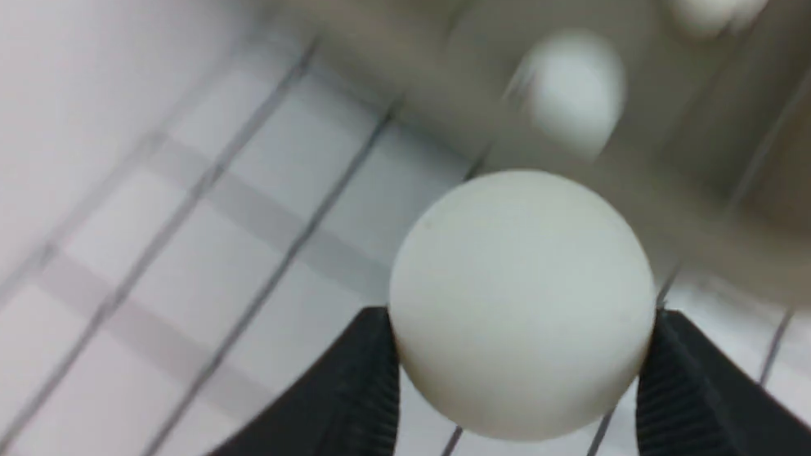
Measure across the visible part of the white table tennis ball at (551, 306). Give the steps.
Physical size ≈ 3.9 cm
Edge pixels: (389, 306), (653, 306)
Size in pixels = 653 − 389 = 264 px
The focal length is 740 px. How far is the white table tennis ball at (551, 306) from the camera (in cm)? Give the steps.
Distance = focal length × physical size ÷ size in pixels = 740 × 3.9 ÷ 264 = 10.9 cm
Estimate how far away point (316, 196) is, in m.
0.25
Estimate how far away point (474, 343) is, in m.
0.10
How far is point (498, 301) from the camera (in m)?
0.10
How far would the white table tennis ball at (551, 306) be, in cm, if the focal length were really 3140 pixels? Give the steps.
Distance = focal length × physical size ÷ size in pixels = 3140 × 3.9 ÷ 264 = 46.4 cm
